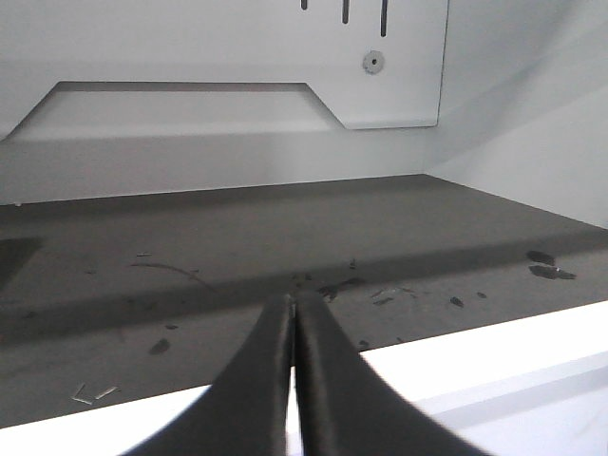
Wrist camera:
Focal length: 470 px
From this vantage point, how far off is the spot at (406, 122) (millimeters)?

1185 millimeters or so.

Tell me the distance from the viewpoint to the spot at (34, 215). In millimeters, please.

The camera is 890 millimeters from the spot at (34, 215).

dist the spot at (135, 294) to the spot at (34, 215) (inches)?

Just about 17.6 inches.

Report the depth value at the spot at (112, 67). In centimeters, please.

Its depth is about 93.6 centimeters.

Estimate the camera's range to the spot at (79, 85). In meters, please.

I'd say 0.938 meters.

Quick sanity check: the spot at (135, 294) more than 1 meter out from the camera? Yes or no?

No

